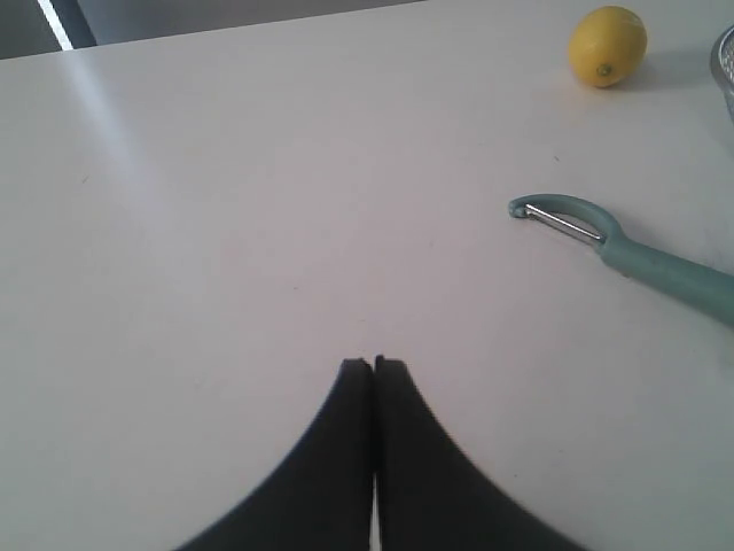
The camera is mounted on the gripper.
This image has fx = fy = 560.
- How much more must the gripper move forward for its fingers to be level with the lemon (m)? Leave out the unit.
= 0.346
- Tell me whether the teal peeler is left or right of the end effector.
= right
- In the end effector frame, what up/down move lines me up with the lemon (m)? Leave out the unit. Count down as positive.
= -0.066
